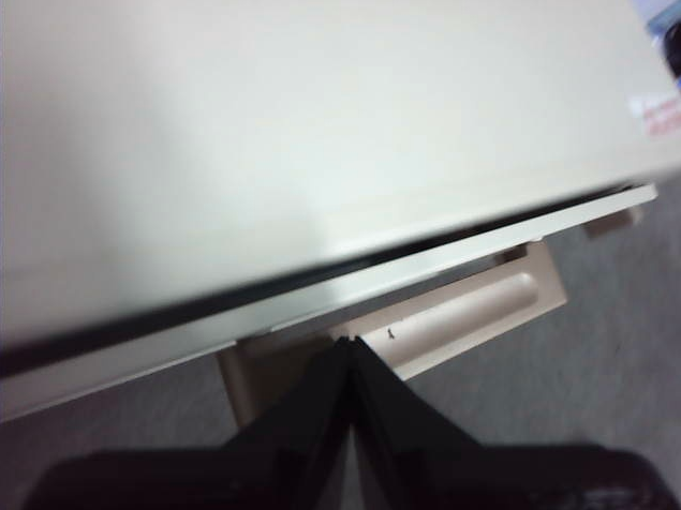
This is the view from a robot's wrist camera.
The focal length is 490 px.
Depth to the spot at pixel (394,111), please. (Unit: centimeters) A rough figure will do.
15
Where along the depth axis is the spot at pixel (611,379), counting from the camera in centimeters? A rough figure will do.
45
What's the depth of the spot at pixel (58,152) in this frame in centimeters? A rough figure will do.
10
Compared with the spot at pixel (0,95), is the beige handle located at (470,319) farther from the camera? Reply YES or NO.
YES
